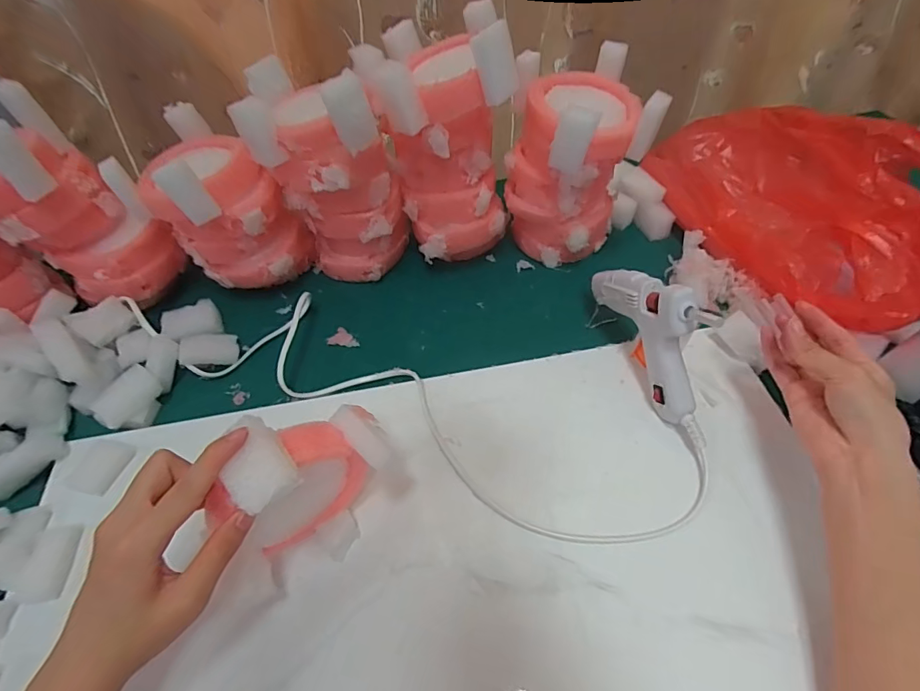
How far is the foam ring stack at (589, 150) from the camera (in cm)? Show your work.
Edges: (624, 43), (525, 254)
Actual size ≈ 23.1 cm
Size in pixels = √((624 − 525)² + (254 − 43)²) = 233 px
Focal length ≈ 470 px
Distance = focal length × actual size ÷ size in pixels = 470 × 23.1 ÷ 233 = 46.6 cm
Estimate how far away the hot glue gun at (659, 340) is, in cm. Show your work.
Edges: (599, 272), (681, 424)
Actual size ≈ 14.1 cm
Size in pixels = √((681 − 599)² + (424 − 272)²) = 173 px
Distance = focal length × actual size ÷ size in pixels = 470 × 14.1 ÷ 173 = 38.3 cm
